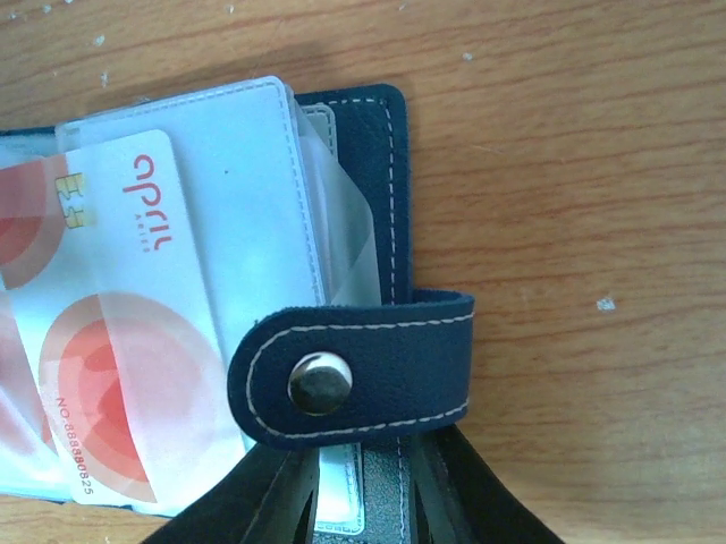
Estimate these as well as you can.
[request] distance camera the surface at (693, 336)
Answer in a sentence.
[reply] The depth is 8.0 cm.
[request] Distance of the surface at (304, 56) from the lens? Tell me briefly.
[reply] Roughly 9.2 cm from the viewpoint.
[request] What's the straight distance from the surface at (293, 405) over to the surface at (452, 196)? Answer in a sentence.
[reply] It comes to 5.0 cm.
[request] Camera-to-surface at (386, 496) range? Answer in a sentence.
[reply] Its depth is about 9.9 cm.
[request] Range to the surface at (45, 144)? Answer in a sentence.
[reply] The camera is 10.0 cm from the surface at (45, 144).
